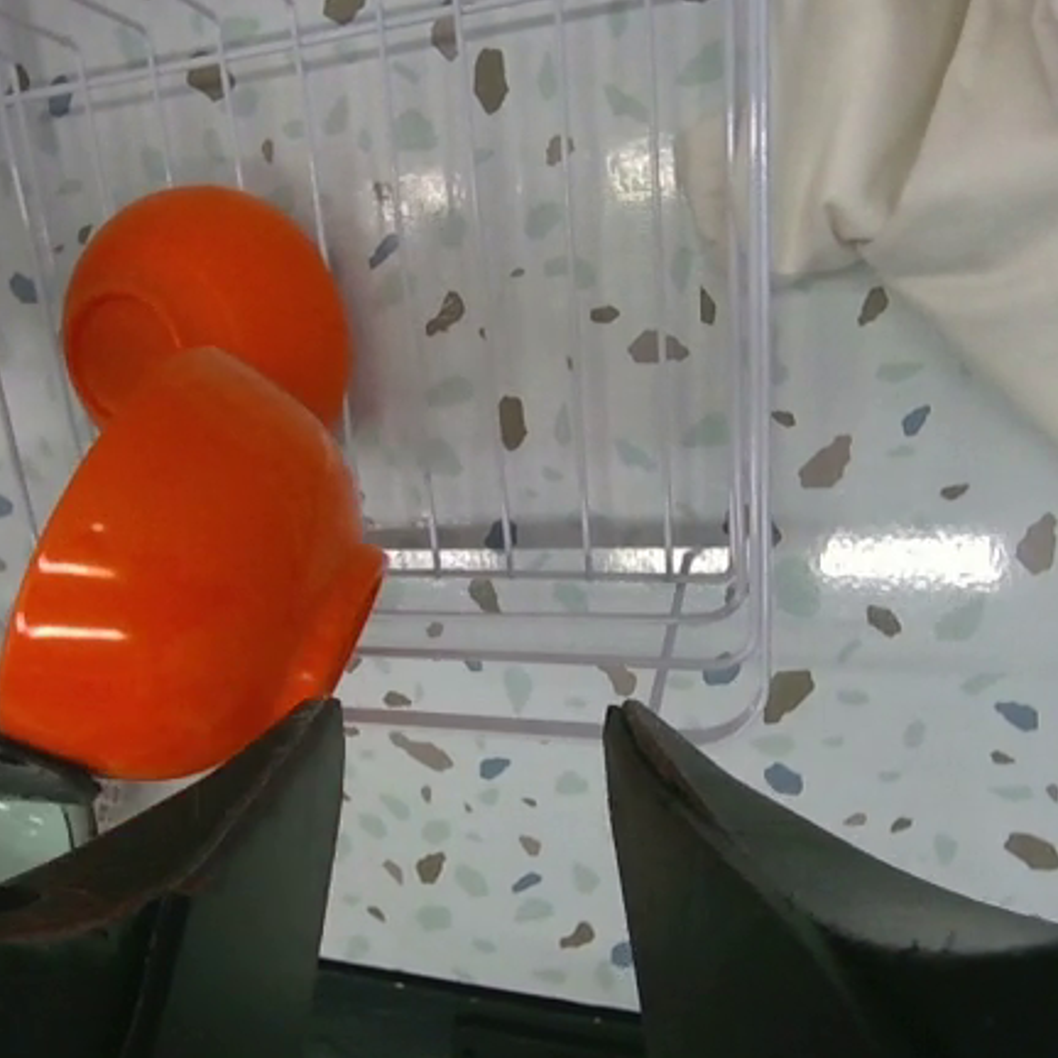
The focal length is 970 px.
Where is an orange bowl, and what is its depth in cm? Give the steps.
Location: (197, 265)
Edges: (64, 306), (341, 306)
Apparent span = 341 - 64 = 277 px
Actual span ≈ 9.3 cm
Distance from the camera = focal length × actual span / apparent span = 970 × 9.3 / 277 = 32.6 cm
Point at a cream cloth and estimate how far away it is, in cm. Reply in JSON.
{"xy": [1007, 153], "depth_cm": 23.7}
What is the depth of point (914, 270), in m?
0.272
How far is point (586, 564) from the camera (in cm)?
37.8
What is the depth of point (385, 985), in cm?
47.8
